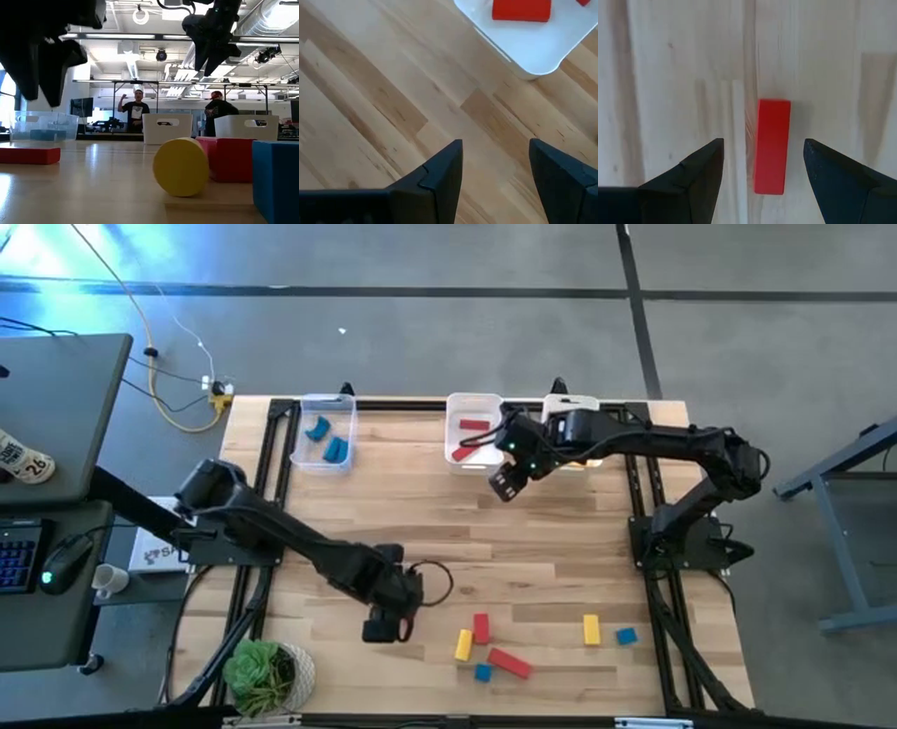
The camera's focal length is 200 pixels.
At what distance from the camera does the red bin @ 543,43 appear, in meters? 0.277 metres.
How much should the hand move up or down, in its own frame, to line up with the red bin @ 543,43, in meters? Up 0.048 metres.
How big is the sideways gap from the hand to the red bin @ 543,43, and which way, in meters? Right 0.079 metres.
